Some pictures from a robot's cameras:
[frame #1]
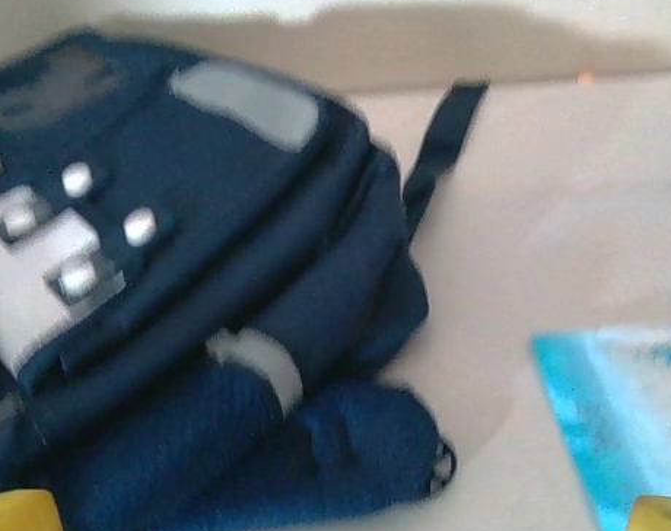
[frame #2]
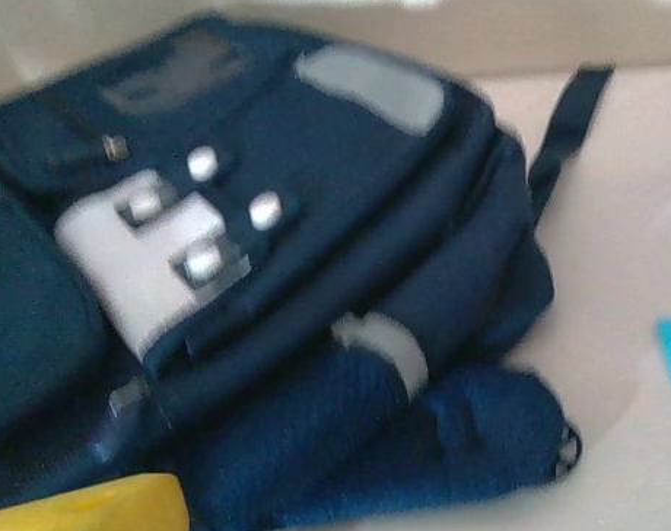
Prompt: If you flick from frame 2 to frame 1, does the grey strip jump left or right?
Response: left

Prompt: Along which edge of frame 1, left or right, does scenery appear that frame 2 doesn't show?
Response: right

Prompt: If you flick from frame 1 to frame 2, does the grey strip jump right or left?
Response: right

